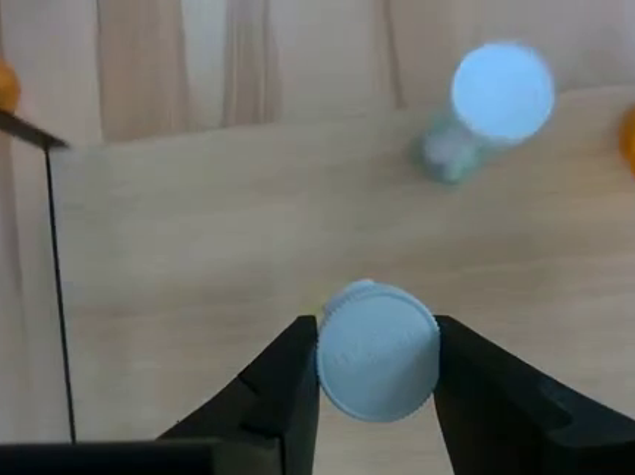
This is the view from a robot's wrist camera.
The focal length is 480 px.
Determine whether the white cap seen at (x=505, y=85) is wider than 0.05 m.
no

